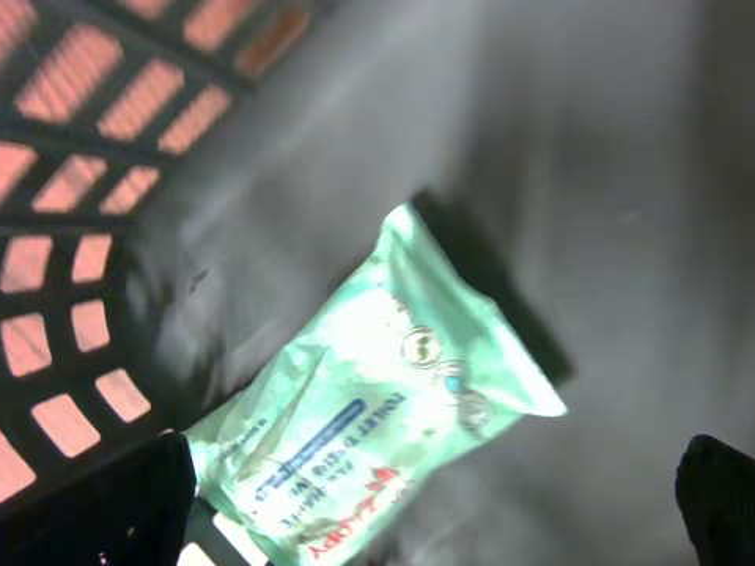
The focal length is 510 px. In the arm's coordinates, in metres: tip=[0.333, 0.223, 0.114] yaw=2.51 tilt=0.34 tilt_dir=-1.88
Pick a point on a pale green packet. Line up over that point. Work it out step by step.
Pale green packet: pixel (405, 376)
Where the gripper would land: (454, 359)
Error right in the picture: about -0.015 m
Error up in the picture: about -0.006 m
Picture right, in the arm's axes = (cos(yaw), sin(yaw)) = (cos(2.51), sin(2.51)) = (-0.807, 0.590)
Picture up, in the arm's axes = (-sin(yaw), cos(yaw)) = (-0.590, -0.807)
Move = error right * picture right + error up * picture up = -0.015 * (-0.807, 0.590) + (-0.006) * (-0.590, -0.807) = (0.016, -0.004) m
Target = tip + move = (0.333, 0.223) + (0.016, -0.004) = (0.349, 0.219) m
Distance to move = sqrt(0.016^2 + (-0.004)^2) = 0.016 m
Already lined up (within 0.02 m)? 0.016 < 0.02, so yes
